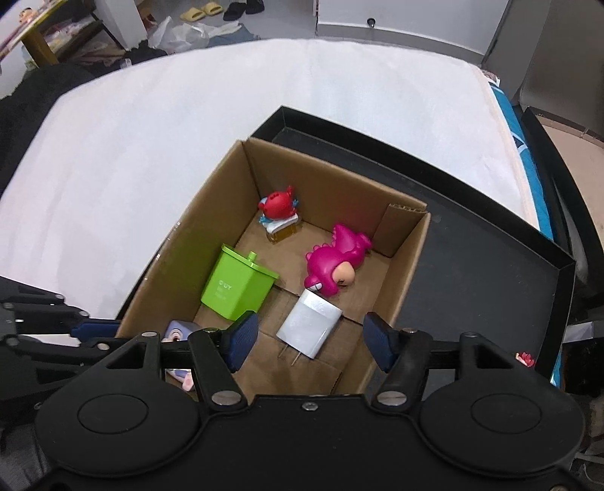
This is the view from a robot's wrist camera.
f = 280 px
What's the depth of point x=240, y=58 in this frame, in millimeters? Point x=240, y=58 sits about 394mm away.
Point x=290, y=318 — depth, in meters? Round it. The camera is 0.22m from point x=290, y=318.
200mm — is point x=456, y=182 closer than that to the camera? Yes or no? No
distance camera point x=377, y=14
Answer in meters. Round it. Depth: 0.99m.
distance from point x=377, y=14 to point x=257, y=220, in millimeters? Approximately 1386mm.
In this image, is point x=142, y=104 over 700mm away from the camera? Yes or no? No
